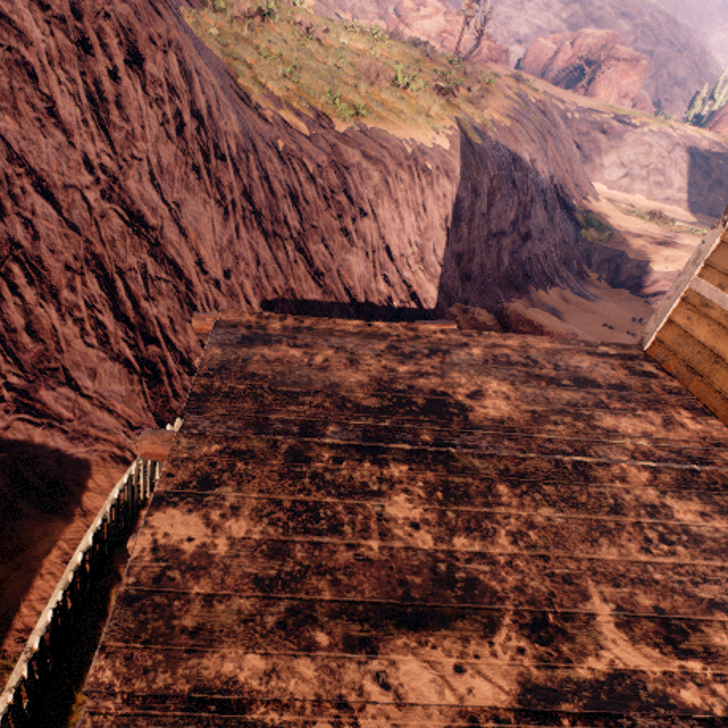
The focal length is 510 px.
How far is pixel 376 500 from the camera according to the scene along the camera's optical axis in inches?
121

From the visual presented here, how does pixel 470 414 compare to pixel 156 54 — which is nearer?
pixel 470 414

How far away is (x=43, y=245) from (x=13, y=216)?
57 centimetres

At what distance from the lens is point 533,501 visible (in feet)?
10.8

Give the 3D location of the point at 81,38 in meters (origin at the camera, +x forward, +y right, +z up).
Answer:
(8.59, -4.72, 5.34)

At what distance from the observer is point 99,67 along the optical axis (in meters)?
8.75

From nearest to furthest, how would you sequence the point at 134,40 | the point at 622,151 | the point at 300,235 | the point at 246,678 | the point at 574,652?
the point at 246,678 < the point at 574,652 < the point at 134,40 < the point at 300,235 < the point at 622,151

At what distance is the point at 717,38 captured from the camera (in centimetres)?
9119

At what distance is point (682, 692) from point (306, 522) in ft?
6.36

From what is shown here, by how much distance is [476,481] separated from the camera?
3402 mm

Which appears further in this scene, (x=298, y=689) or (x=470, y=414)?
(x=470, y=414)

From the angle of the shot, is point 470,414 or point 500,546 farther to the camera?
point 470,414

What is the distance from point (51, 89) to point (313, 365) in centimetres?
754

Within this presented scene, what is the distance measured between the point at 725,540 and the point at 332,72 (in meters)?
16.9

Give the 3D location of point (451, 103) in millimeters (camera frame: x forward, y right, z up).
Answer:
(19754, 2986, 9217)

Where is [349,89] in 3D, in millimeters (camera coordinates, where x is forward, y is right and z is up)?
(15996, -539, 8019)

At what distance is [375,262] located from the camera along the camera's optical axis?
14.0 metres

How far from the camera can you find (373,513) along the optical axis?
117 inches

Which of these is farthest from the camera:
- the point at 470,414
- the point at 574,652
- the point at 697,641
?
the point at 470,414

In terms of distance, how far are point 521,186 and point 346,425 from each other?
2021cm

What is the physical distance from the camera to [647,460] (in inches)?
153

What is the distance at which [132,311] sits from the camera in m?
8.82

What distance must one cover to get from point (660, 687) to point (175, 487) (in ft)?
8.71
